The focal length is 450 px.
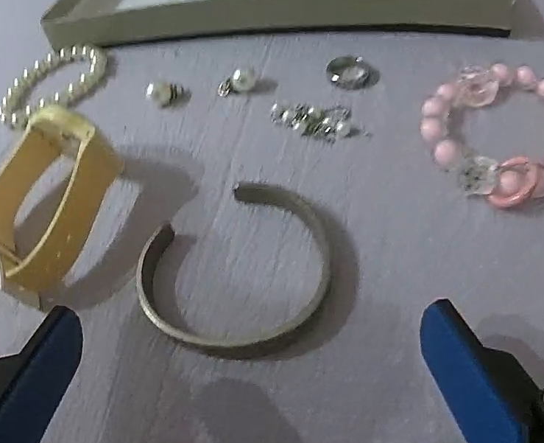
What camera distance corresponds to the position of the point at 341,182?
0.580ft

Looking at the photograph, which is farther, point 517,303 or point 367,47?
point 367,47

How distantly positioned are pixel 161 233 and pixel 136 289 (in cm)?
2.3

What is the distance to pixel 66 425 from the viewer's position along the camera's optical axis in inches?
5.13

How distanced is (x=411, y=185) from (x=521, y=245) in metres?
0.05

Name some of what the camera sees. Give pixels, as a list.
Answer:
- ring (350,71)

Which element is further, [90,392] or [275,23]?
[275,23]

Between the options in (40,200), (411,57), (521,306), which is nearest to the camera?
(521,306)

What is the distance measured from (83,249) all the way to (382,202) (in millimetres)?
120

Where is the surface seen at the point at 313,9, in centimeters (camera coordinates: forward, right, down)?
(22.9, 2.4, -11.5)

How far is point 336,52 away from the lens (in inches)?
9.04

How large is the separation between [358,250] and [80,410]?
0.363 feet

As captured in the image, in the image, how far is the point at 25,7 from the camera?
0.35 metres

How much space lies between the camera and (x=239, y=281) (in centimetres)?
15.7

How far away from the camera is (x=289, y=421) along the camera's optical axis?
0.13 metres

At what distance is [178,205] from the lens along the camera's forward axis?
0.18 meters

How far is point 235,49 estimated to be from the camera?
0.24 m

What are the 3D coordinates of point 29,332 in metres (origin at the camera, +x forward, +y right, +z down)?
(0.153, -0.092, 0.044)
